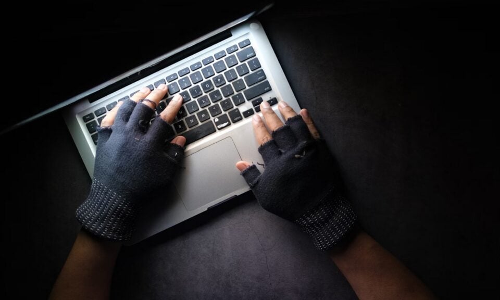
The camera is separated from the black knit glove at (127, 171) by 46.4 centimetres.
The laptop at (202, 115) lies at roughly 47.6 centimetres from the camera.
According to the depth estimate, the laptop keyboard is 47.7 centimetres from the camera.
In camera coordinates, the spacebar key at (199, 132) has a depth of 47.7 centimetres.
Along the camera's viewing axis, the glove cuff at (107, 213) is 46.3 centimetres out.
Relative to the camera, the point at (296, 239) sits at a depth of 52.5 centimetres.
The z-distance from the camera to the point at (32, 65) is 47.7 centimetres.
